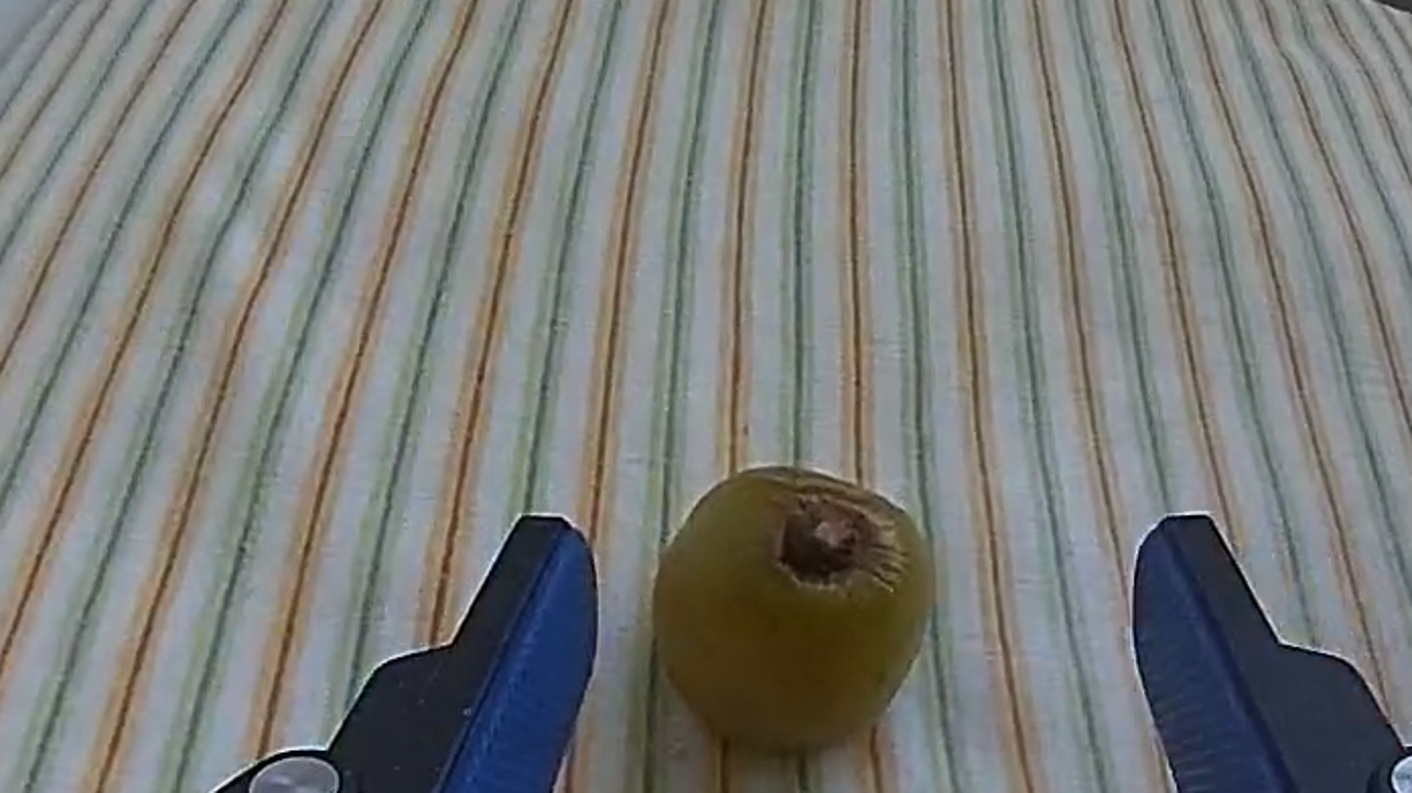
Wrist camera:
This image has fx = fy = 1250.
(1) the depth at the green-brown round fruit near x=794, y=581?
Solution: 12.8 centimetres, roughly.
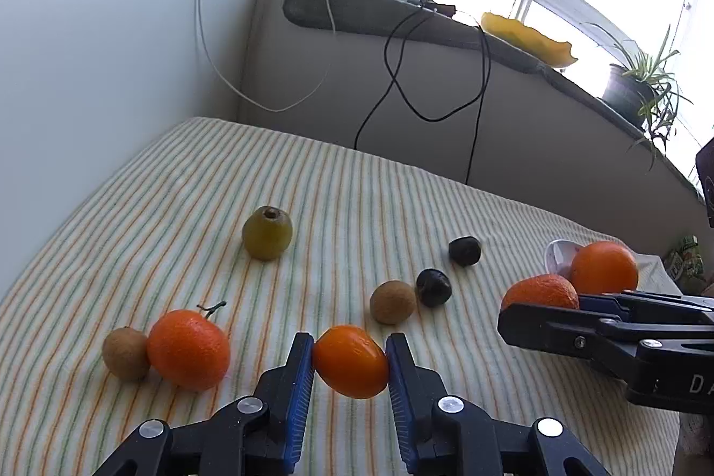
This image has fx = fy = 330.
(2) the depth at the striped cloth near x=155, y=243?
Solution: 18.7 centimetres, roughly.
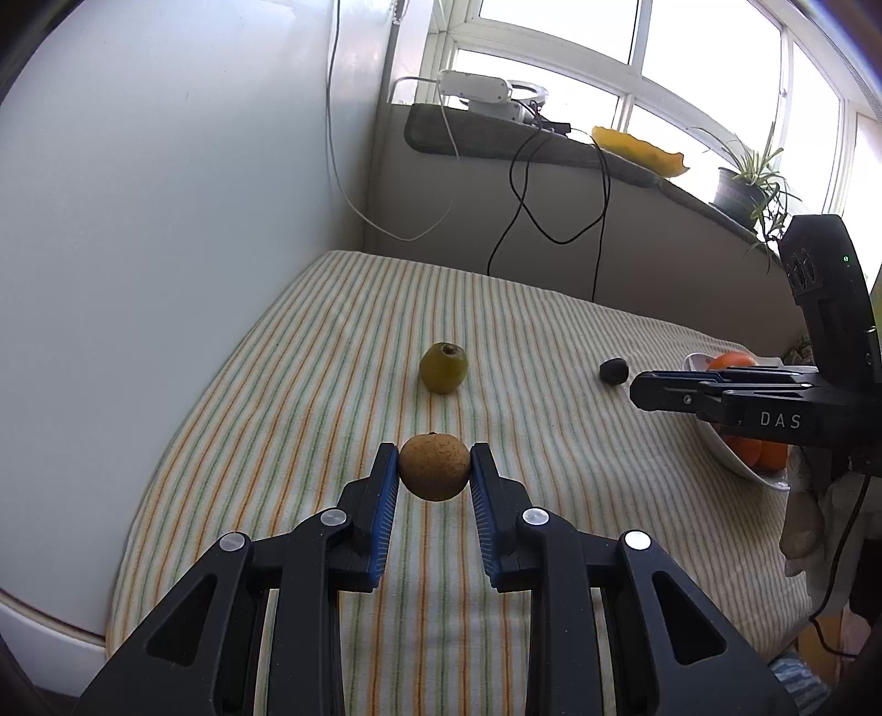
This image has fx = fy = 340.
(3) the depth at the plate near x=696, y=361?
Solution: 27.1 centimetres, roughly.
